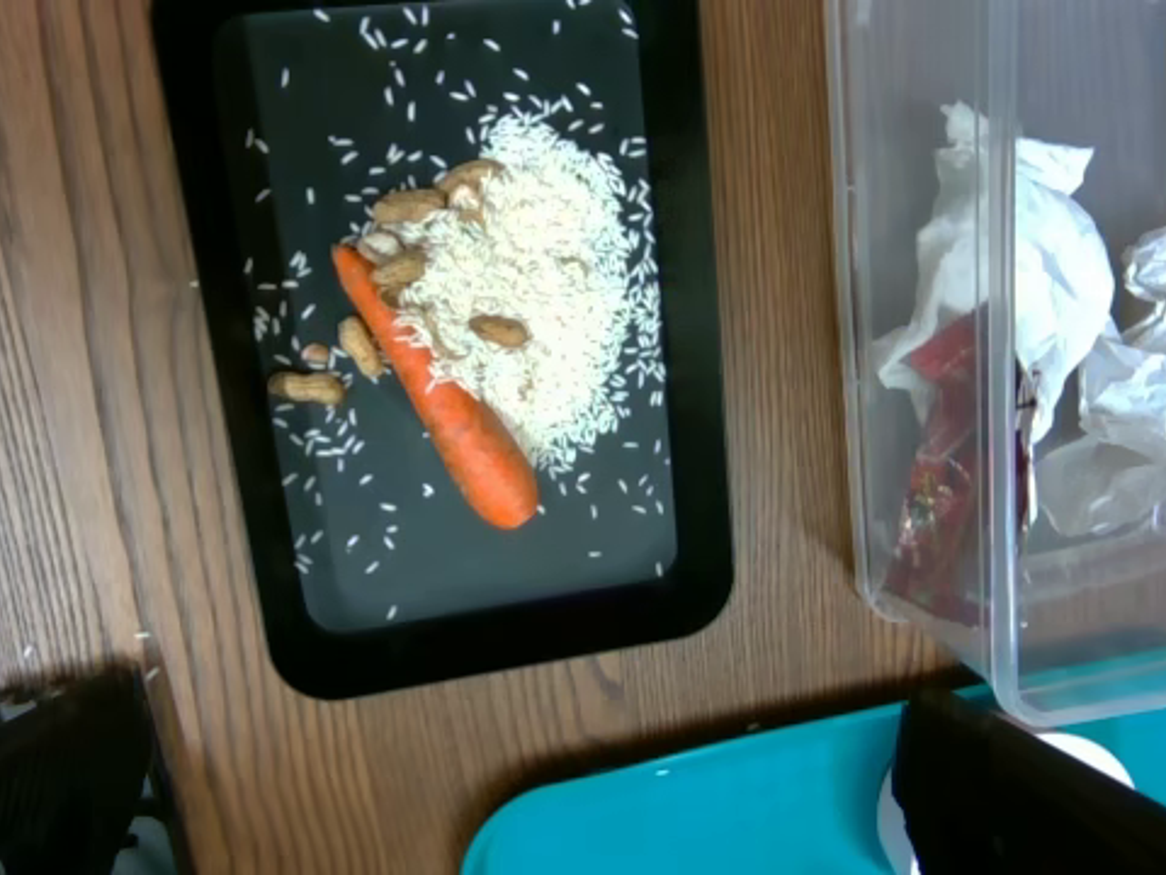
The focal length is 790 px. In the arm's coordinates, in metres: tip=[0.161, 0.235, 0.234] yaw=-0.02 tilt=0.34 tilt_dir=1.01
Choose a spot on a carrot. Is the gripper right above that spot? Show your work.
Carrot: at (487, 465)
Going straight down, the gripper lands at: (418, 428)
Offset right in the picture ≈ 0.026 m
Offset up in the picture ≈ -0.012 m
Picture right, in the arm's axes = (cos(yaw), sin(yaw)) = (cos(-0.02), sin(-0.02)) = (1.000, -0.020)
Picture up, in the arm's axes = (-sin(yaw), cos(yaw)) = (0.020, 1.000)
Move = offset right · picture right + offset up · picture up = 0.026 · (1.000, -0.020) + (-0.012) · (0.020, 1.000) = (0.026, -0.013) m
Goal = tip + move = (0.161, 0.235) + (0.026, -0.013) = (0.187, 0.222) m
Distance to move = √(0.026² + (-0.013)²) = 0.029 m
Lined up (within 0.02 m)? 0.029 ≥ 0.02, so no
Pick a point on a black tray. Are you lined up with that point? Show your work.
Black tray: at (482, 599)
Going straight down, the gripper lands at: (418, 428)
Offset right in the picture ≈ 0.028 m
Offset up in the picture ≈ -0.076 m
Picture right, in the arm's axes = (cos(yaw), sin(yaw)) = (cos(-0.02), sin(-0.02)) = (1.000, -0.020)
Picture up, in the arm's axes = (-sin(yaw), cos(yaw)) = (0.020, 1.000)
Move = offset right · picture right + offset up · picture up = 0.028 · (1.000, -0.020) + (-0.076) · (0.020, 1.000) = (0.026, -0.077) m
Goal = tip + move = (0.161, 0.235) + (0.026, -0.077) = (0.187, 0.158) m
Distance to move = √(0.026² + (-0.077)²) = 0.081 m
Lined up (within 0.02 m)? 0.081 ≥ 0.02, so no
